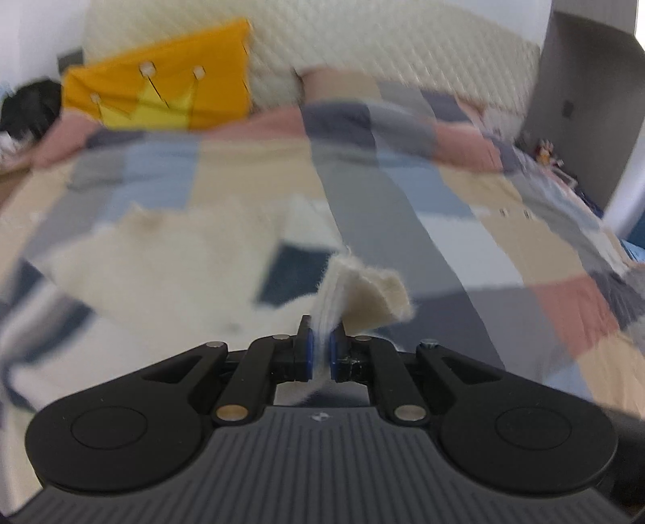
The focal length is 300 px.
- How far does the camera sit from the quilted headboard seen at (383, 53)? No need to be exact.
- around 84 centimeters
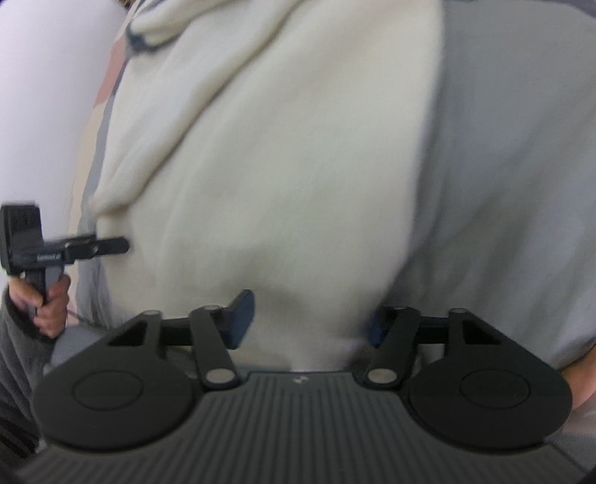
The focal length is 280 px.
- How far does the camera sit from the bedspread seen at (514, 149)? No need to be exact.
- around 12 centimeters
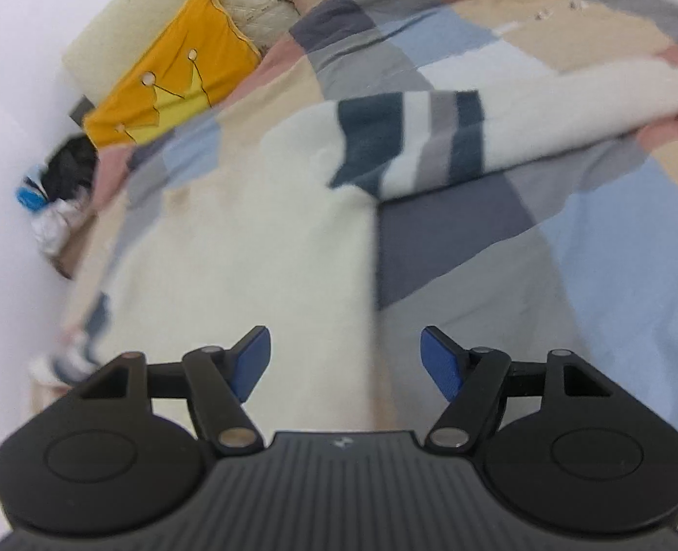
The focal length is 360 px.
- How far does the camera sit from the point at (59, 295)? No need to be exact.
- around 120 centimeters
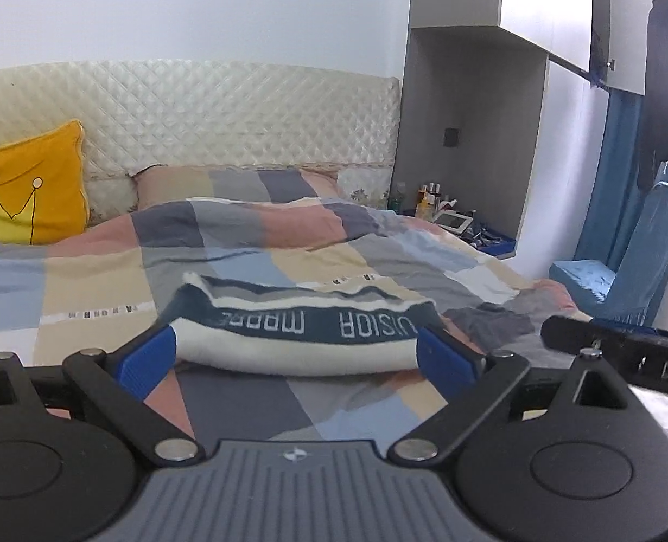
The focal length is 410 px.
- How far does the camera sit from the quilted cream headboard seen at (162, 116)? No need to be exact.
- around 115 centimeters
